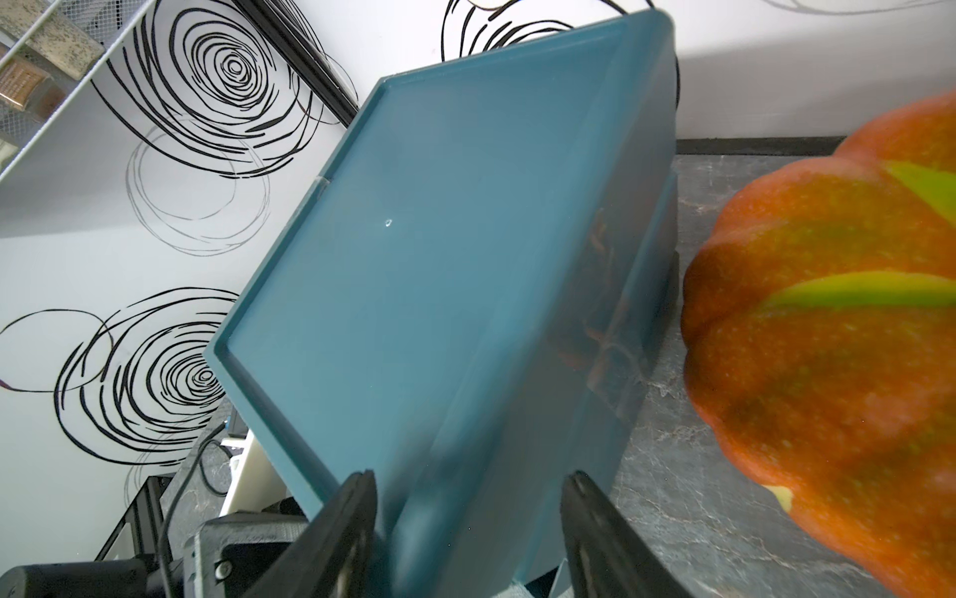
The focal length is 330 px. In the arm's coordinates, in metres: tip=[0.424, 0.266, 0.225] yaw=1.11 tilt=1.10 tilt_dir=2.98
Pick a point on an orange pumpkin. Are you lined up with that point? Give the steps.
Orange pumpkin: at (818, 318)
Where the gripper would land, going straight down: (470, 487)
Gap right in the picture ≈ 0.119 m
Gap up in the picture ≈ 0.061 m
Picture right, in the arm's axes = (cos(yaw), sin(yaw)) = (cos(1.11), sin(1.11)) = (0.445, 0.896)
Picture up, in the arm's axes = (-sin(yaw), cos(yaw)) = (-0.896, 0.445)
Move = gap right × picture right + gap up × picture up = 0.119 × (0.445, 0.896) + 0.061 × (-0.896, 0.445) = (-0.002, 0.134) m
New position = tip + move = (0.424, 0.266) + (-0.002, 0.134) = (0.422, 0.400) m
Distance to move = √((-0.002)² + 0.134²) = 0.134 m
Lined up (within 0.02 m)? 0.134 ≥ 0.02, so no
